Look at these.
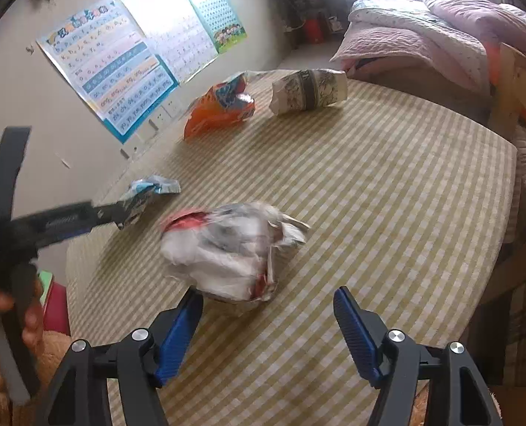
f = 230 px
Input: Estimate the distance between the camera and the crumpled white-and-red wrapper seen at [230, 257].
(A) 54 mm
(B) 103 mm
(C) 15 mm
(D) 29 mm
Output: (B) 103 mm
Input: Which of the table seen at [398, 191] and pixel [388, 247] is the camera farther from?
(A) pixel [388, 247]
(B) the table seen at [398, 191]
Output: (B) the table seen at [398, 191]
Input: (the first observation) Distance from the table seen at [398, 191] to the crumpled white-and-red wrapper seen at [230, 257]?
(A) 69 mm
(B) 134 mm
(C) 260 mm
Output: (B) 134 mm
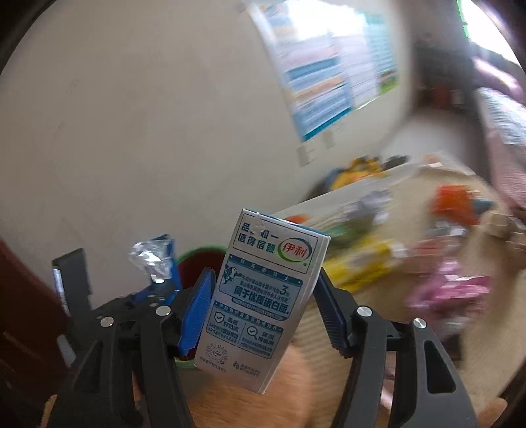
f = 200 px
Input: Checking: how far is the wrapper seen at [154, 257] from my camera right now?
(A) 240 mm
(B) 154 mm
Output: (A) 240 mm
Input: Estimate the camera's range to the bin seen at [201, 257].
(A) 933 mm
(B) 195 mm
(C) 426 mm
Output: (C) 426 mm
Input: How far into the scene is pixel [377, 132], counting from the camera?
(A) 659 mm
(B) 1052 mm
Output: (B) 1052 mm
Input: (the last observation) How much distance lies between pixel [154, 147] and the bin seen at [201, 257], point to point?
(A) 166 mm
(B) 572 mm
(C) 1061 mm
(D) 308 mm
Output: (D) 308 mm
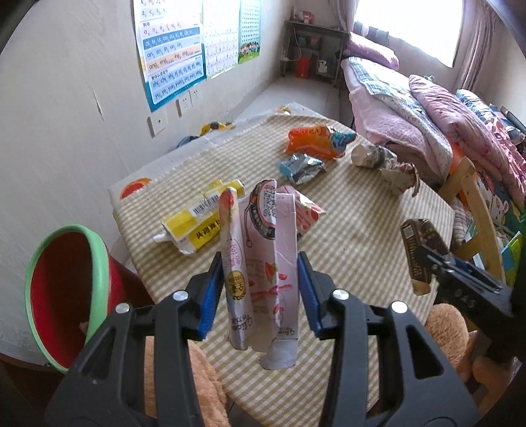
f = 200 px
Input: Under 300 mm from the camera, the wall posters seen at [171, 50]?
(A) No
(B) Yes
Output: (A) No
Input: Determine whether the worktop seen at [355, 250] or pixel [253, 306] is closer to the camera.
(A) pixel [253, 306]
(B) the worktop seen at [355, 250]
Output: (A) pixel [253, 306]
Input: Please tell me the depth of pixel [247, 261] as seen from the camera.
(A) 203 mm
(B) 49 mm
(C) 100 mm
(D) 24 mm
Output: (C) 100 mm
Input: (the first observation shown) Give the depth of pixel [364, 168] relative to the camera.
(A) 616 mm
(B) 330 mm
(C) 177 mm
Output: (C) 177 mm
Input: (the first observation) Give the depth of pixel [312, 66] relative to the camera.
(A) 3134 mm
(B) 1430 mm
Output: (B) 1430 mm
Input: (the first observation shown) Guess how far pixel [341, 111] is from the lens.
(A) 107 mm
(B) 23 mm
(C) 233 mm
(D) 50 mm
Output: (C) 233 mm
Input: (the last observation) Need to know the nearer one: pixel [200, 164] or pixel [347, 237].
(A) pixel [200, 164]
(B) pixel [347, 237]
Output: (B) pixel [347, 237]
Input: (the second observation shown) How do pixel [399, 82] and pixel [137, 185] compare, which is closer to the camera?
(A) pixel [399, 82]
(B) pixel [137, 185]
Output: (B) pixel [137, 185]
